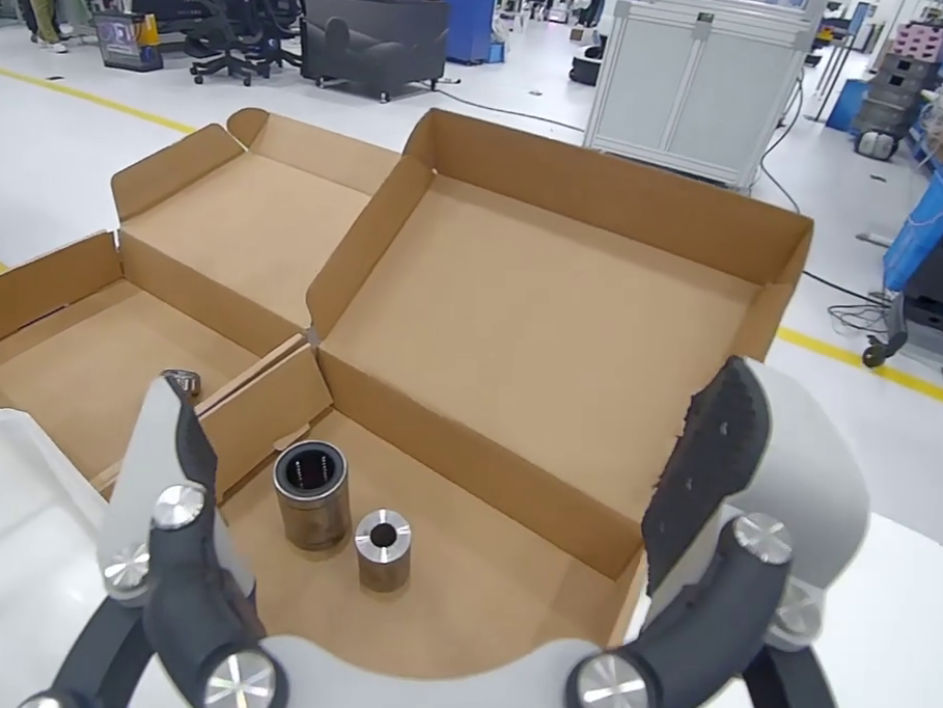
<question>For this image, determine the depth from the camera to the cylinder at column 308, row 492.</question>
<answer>around 33.7 cm</answer>
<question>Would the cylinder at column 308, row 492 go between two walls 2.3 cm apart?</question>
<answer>no</answer>
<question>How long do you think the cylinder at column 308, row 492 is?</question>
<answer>around 8.3 cm</answer>
